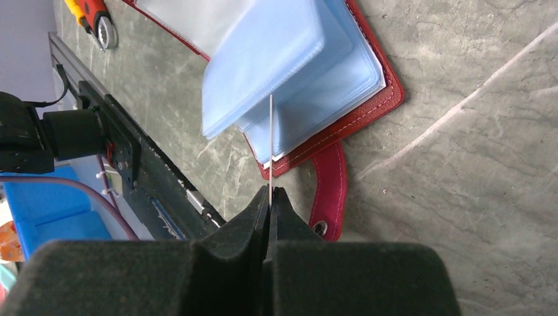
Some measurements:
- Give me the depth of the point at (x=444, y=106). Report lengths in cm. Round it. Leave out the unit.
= 11
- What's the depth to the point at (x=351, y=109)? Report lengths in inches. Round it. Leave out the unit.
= 5
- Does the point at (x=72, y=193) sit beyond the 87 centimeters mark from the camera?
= No
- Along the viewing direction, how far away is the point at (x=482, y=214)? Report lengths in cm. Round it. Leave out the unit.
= 11
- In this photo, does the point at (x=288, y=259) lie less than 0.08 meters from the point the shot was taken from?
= Yes
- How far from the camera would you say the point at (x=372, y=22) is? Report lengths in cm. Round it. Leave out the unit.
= 12
